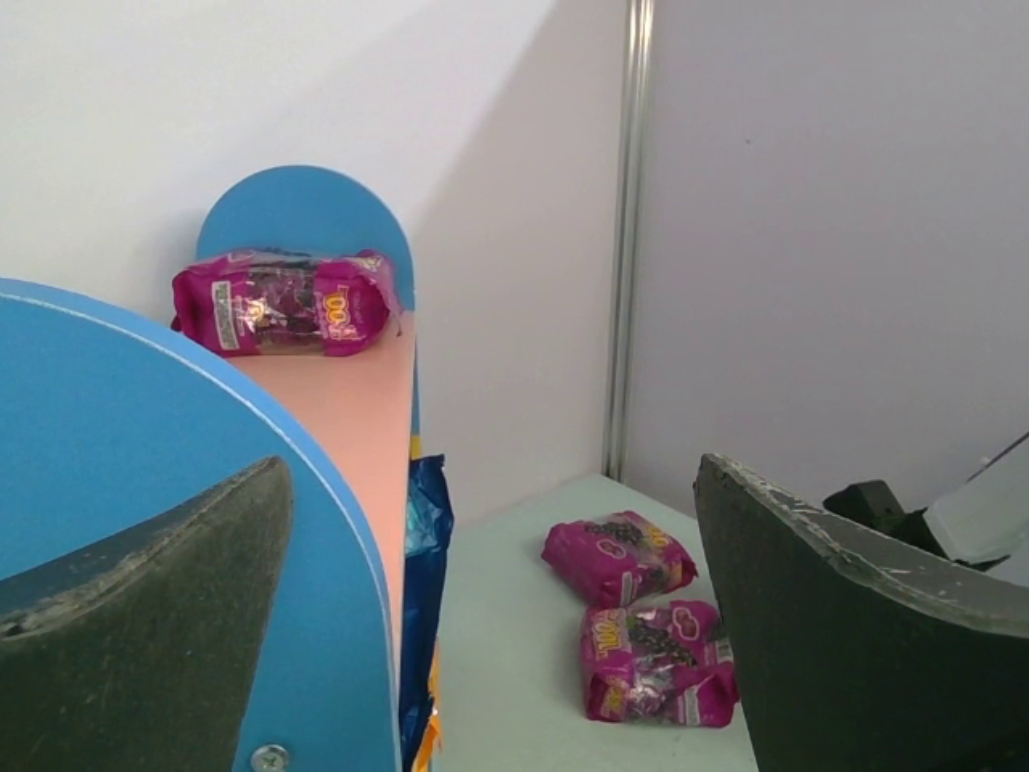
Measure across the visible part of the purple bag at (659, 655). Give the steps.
Real size ≈ 12.6 cm
Edge pixels: (659, 608), (659, 719)
Size in pixels = 719 - 608 = 111 px
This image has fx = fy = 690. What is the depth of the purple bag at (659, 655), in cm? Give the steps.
Depth = focal length * real size / size in pixels = 690 * 12.6 / 111 = 78.3 cm
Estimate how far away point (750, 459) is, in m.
1.034
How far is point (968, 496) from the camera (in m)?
0.572
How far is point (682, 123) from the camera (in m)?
1.001
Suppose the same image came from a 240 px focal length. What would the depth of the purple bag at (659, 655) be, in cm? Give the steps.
Depth = focal length * real size / size in pixels = 240 * 12.6 / 111 = 27.2 cm
